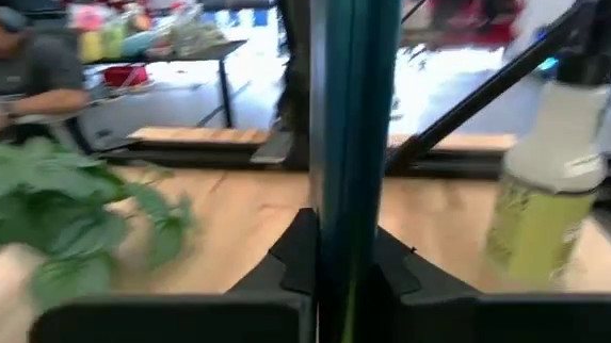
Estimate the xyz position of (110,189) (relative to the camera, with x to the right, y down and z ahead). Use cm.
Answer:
(-18.8, 1.7, 32.9)

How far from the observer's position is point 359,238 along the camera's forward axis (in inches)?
2.71

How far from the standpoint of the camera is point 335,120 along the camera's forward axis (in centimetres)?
6.0

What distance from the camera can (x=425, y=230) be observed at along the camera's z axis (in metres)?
0.407

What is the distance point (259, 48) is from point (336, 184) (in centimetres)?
370.8

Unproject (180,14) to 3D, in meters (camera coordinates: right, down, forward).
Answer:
(-0.706, -0.888, 1.922)

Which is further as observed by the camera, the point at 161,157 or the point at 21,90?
the point at 21,90

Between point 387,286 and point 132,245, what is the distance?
0.399m

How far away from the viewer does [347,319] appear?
75mm

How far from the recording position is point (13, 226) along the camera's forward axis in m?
0.275

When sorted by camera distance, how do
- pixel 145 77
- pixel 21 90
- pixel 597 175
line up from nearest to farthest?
1. pixel 597 175
2. pixel 21 90
3. pixel 145 77

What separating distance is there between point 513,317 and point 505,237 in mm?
330

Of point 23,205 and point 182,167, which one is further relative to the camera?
point 182,167

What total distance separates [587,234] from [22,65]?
6.039 feet

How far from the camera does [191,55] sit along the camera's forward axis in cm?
189.7

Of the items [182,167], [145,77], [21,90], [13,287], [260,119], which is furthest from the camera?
[145,77]

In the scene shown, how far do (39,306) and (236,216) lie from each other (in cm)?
22.6

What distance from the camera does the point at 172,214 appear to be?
0.359 metres

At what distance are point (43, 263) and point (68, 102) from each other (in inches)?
56.08

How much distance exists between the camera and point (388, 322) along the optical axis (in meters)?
0.067

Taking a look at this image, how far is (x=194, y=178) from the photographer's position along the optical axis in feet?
1.780

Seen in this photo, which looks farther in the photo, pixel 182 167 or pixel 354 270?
pixel 182 167

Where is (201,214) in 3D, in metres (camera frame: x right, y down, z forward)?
(-0.138, 0.057, 0.455)
